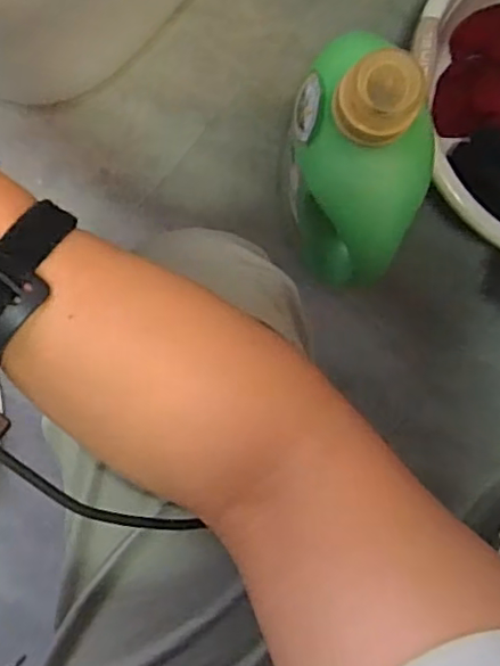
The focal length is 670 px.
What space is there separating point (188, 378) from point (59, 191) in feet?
2.040

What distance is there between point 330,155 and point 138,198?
1.124ft

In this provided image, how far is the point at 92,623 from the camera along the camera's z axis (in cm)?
43.3

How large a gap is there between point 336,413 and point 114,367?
94mm

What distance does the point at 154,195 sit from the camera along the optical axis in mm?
810

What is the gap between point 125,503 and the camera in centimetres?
37.5

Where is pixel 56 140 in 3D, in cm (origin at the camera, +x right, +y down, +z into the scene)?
(-23.9, -23.9, 80.1)

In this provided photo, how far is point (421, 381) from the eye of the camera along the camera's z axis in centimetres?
80.5

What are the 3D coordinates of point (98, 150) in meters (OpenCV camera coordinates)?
(-0.187, -0.226, 0.803)

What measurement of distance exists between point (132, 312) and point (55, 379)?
0.147ft

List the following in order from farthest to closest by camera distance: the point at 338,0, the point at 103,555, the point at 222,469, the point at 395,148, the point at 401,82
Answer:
the point at 338,0 > the point at 395,148 > the point at 401,82 > the point at 103,555 > the point at 222,469

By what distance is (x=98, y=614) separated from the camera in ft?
1.400

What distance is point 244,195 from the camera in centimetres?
79.7

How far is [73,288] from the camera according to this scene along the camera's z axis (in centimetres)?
27.4

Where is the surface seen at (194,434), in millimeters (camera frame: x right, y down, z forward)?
(-23, 40, 279)

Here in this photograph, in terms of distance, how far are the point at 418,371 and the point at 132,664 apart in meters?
0.481

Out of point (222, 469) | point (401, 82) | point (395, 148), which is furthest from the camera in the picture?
point (395, 148)

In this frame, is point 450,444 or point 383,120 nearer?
point 383,120

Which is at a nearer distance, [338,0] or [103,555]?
[103,555]

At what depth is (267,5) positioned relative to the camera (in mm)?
774

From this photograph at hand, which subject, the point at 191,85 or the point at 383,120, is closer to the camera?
the point at 383,120

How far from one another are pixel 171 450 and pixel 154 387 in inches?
1.15

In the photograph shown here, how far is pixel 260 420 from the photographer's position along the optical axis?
27.3 cm
